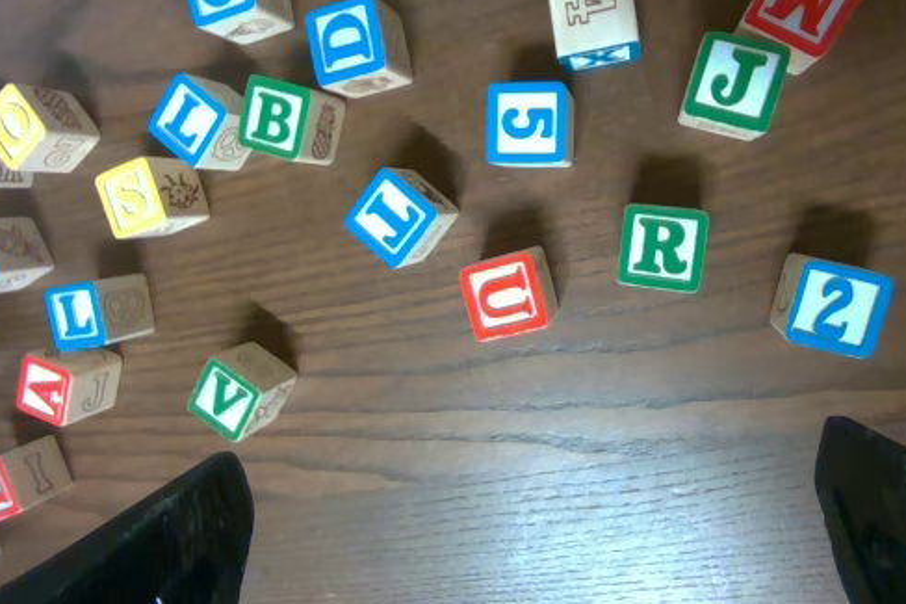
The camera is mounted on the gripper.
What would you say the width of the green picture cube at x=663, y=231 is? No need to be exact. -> For the green picture cube at x=663, y=231, the width is 0.03 m.
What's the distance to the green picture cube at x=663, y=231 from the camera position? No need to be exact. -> From where the picture was taken, the green picture cube at x=663, y=231 is about 0.22 m away.
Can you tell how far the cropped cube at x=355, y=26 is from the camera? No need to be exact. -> The camera sees the cropped cube at x=355, y=26 at a depth of 0.24 m.
